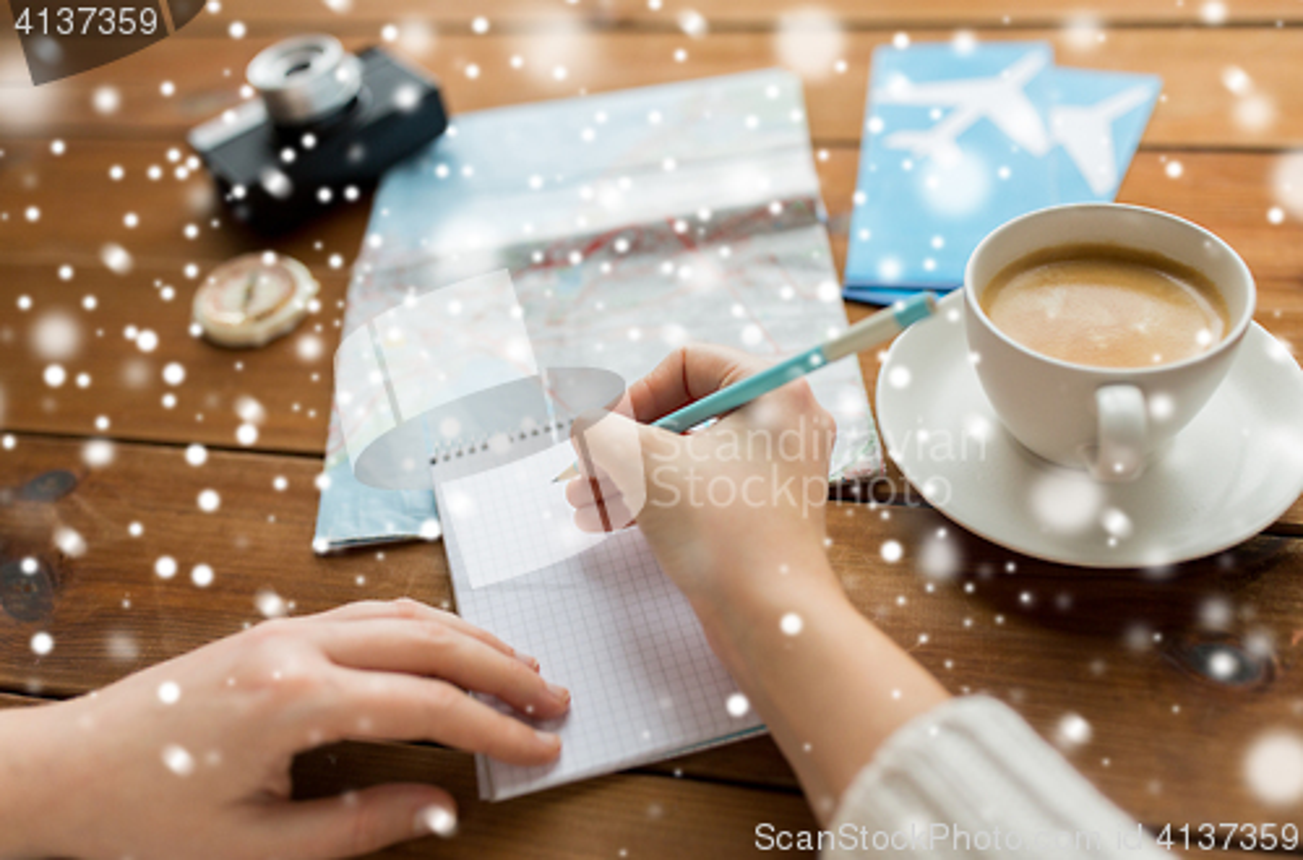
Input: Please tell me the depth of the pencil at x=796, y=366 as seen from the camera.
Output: around 0.476 metres
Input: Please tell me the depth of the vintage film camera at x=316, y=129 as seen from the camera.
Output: around 0.674 metres
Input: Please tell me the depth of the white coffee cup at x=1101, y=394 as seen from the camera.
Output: around 0.457 metres
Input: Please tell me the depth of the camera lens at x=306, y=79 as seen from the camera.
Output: around 0.657 metres
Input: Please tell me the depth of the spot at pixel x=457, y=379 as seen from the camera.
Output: around 0.597 metres
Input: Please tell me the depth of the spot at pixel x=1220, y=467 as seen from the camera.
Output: around 0.497 metres
